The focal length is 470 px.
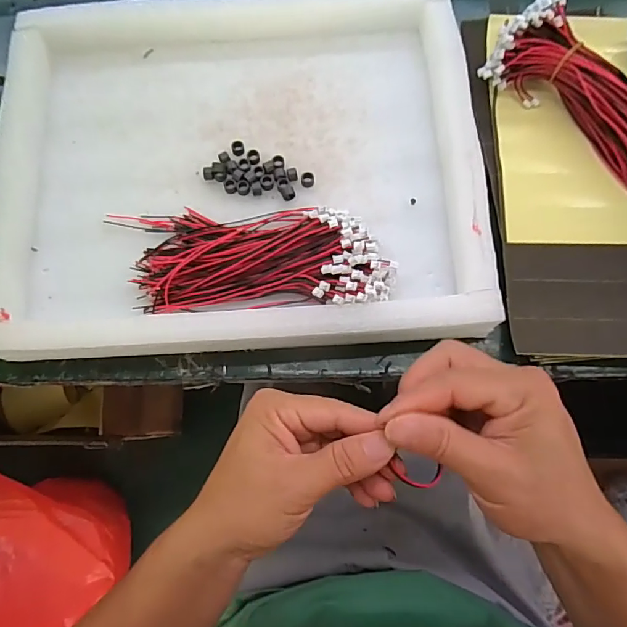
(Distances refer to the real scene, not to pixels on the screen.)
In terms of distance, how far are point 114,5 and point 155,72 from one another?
59mm

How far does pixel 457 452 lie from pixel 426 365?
1.93 inches

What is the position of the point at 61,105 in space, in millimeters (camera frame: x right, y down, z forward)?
(-207, -170, 376)

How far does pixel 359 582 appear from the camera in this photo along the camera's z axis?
0.383m

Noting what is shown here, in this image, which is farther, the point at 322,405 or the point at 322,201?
the point at 322,201

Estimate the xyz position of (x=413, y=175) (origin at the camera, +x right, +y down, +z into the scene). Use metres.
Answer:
(0.076, -0.107, 0.365)

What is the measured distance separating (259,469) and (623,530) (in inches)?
7.18

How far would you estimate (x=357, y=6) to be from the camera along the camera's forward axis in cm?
39.8

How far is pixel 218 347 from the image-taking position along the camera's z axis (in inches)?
13.50

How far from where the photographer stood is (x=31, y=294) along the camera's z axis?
332 millimetres

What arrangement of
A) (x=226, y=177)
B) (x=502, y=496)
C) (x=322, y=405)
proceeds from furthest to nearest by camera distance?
(x=226, y=177) > (x=322, y=405) > (x=502, y=496)

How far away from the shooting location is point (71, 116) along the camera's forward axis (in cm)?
37.4

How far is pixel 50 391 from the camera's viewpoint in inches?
30.51

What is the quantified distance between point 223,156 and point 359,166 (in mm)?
107

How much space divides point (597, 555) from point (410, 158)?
283mm

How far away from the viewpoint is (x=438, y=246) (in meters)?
0.348

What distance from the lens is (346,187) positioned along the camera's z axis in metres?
0.365

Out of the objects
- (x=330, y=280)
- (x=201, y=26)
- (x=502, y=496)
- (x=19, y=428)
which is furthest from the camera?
(x=19, y=428)

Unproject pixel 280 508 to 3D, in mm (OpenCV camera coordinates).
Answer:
(-17, 96, 225)

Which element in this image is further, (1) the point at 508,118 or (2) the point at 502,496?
(1) the point at 508,118

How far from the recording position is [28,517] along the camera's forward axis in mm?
781

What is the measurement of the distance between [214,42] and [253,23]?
37 mm

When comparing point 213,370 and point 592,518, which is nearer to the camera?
point 592,518
